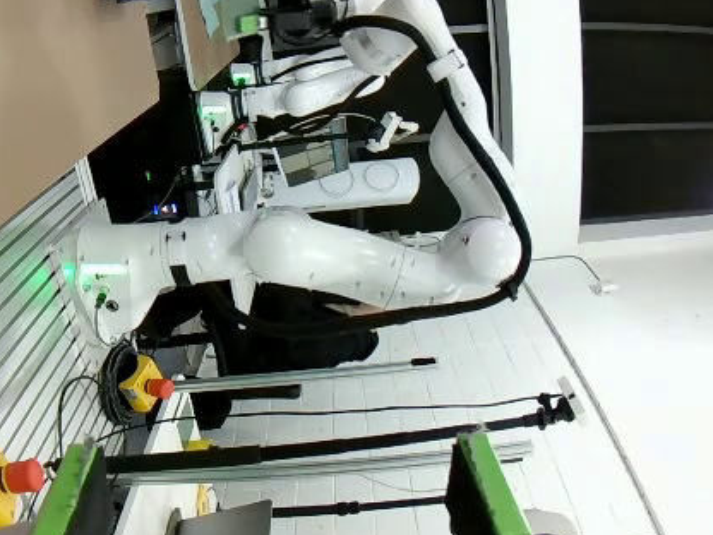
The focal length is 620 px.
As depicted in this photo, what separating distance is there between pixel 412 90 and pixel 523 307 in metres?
1.934

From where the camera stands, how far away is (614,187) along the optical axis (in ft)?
17.832

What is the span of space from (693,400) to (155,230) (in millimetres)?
3617

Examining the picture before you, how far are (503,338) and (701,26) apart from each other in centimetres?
347.3

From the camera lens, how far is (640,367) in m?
3.833

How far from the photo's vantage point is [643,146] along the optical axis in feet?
17.299

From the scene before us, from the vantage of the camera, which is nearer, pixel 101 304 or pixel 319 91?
pixel 101 304

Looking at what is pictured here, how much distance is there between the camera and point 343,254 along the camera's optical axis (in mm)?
927

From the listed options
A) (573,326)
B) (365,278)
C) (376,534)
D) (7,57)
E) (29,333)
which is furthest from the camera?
(573,326)

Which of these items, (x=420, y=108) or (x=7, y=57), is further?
(x=420, y=108)

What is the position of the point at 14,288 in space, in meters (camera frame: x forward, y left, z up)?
(0.744, 0.456, -0.028)

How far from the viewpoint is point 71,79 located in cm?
66.2

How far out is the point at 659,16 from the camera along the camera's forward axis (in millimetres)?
4753

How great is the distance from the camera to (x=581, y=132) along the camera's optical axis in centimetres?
514.3

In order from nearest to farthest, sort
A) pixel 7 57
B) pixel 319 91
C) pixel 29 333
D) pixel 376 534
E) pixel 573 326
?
pixel 7 57
pixel 29 333
pixel 319 91
pixel 376 534
pixel 573 326

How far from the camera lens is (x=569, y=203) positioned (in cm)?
525.0

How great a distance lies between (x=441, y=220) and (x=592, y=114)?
1683 mm

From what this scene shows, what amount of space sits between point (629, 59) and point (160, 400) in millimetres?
5138

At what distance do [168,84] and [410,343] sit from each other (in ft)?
9.513

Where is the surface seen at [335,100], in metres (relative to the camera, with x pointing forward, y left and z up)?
(2.092, 0.067, 0.576)

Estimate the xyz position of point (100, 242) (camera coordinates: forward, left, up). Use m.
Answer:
(0.941, 0.411, 0.041)

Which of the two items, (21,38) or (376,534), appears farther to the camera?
(376,534)

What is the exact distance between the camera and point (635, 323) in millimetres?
4317
